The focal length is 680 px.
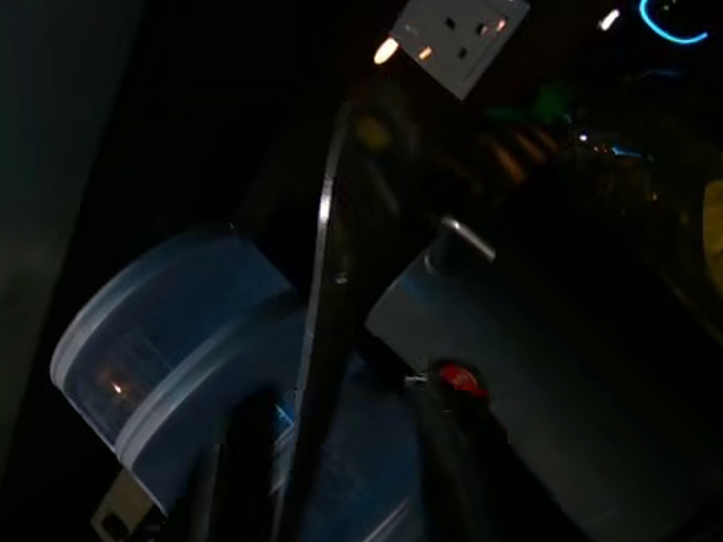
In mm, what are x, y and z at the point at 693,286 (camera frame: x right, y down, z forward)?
(201, 10, 428)

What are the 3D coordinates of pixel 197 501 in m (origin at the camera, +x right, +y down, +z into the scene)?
(-0.019, 0.028, 0.078)

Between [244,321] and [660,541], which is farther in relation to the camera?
[244,321]

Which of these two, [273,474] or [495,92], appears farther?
[495,92]

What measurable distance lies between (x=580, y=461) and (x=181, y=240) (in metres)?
0.370

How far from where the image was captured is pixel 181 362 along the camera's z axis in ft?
1.787

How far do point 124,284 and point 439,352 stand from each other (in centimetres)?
27.6

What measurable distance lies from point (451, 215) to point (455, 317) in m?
0.105

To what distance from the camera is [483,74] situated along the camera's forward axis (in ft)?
1.632

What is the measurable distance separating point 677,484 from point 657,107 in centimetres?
22.5

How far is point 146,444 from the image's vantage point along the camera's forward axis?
516 millimetres

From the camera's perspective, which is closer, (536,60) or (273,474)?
(273,474)

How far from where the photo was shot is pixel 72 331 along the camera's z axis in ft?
1.808

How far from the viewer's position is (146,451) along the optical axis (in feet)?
1.707

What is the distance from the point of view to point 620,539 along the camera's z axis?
441 millimetres

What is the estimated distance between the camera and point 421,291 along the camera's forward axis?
449 mm

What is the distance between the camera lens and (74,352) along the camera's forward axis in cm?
54.8
